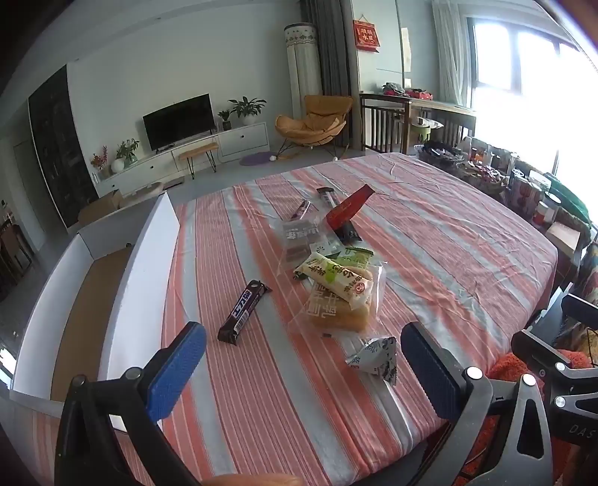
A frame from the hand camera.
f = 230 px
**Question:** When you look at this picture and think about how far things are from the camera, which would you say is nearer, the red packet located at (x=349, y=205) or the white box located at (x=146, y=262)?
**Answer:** The white box

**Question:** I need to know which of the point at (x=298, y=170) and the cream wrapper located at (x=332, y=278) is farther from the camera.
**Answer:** The point at (x=298, y=170)

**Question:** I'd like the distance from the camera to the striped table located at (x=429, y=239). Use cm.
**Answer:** 39cm

